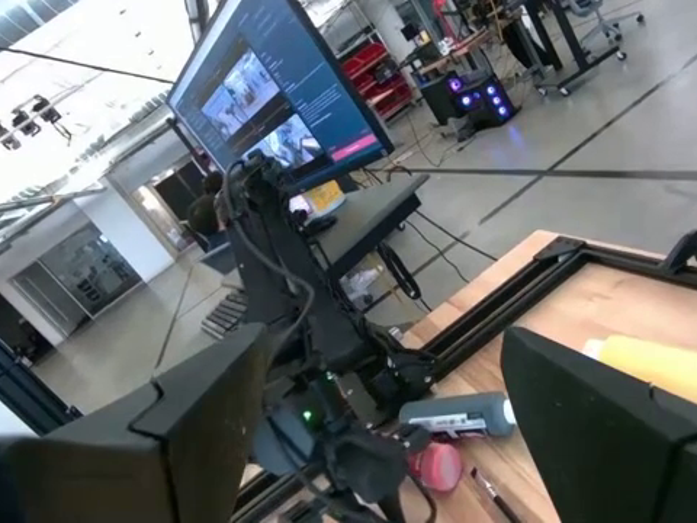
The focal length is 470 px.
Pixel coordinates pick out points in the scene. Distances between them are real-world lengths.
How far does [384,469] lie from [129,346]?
468.6 centimetres

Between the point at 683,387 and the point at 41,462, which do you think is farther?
the point at 683,387

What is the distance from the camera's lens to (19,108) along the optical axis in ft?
13.226

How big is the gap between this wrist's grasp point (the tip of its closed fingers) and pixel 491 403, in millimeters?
482

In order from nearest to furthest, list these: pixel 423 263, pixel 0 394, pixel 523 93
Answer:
pixel 0 394 < pixel 423 263 < pixel 523 93

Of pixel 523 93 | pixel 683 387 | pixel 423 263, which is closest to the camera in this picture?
pixel 683 387

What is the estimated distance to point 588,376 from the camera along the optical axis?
0.079 metres

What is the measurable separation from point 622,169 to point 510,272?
2.319 m

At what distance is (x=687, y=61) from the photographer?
11.064 feet

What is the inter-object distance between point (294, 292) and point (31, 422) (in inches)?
14.38

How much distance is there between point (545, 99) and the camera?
15.029 feet

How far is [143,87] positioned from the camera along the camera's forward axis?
436.1 centimetres

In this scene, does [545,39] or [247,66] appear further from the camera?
[545,39]

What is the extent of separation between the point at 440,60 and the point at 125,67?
3051 millimetres

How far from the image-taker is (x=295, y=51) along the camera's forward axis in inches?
34.50

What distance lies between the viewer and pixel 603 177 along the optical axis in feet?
8.983

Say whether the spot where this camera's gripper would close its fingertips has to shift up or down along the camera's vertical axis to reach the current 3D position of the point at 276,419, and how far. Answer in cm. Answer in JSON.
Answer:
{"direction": "down", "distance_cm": 12.9}

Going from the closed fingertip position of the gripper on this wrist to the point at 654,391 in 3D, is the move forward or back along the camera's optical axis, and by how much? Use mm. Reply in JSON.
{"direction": "back", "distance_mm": 35}

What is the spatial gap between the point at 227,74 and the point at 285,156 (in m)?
0.221

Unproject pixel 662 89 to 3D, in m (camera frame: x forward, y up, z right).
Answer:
(3.244, 1.176, 2.147)

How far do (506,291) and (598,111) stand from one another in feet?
11.325

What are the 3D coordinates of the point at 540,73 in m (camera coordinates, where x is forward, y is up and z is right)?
(4.531, 1.797, 1.837)

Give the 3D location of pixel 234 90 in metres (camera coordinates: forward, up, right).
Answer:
(1.090, 0.395, -0.264)

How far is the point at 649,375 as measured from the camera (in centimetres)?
46.7

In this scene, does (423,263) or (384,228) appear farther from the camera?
(423,263)

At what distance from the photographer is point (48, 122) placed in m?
4.135

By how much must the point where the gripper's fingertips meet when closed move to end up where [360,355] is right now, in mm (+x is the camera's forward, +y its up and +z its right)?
(565, -114, 8)
